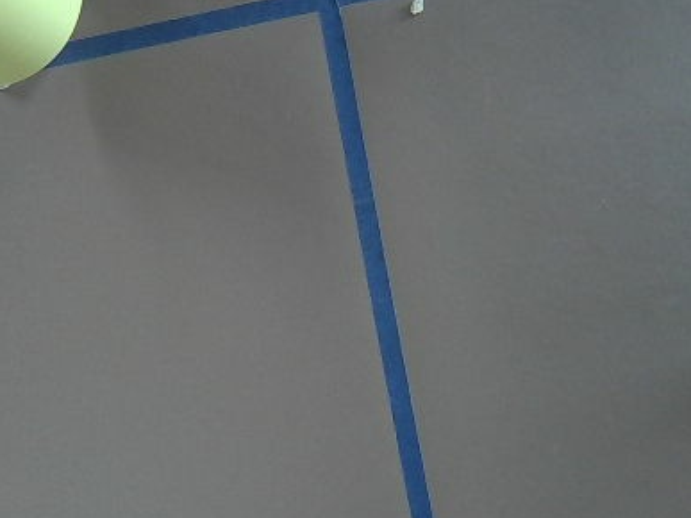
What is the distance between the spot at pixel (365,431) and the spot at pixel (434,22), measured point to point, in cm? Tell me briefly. Roughly 18.9 cm.
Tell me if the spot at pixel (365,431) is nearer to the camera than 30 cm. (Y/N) N
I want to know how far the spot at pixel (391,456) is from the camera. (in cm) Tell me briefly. Somewhere near 38.7 cm.
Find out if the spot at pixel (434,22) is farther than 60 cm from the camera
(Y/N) N
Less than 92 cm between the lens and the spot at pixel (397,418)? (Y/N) Y
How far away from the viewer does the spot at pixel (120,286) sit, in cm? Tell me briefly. Maybe 38.2 cm.
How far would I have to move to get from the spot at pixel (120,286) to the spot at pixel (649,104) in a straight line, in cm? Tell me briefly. The distance is about 25.2 cm.
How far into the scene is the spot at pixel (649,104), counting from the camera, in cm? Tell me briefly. Maybe 38.1 cm.
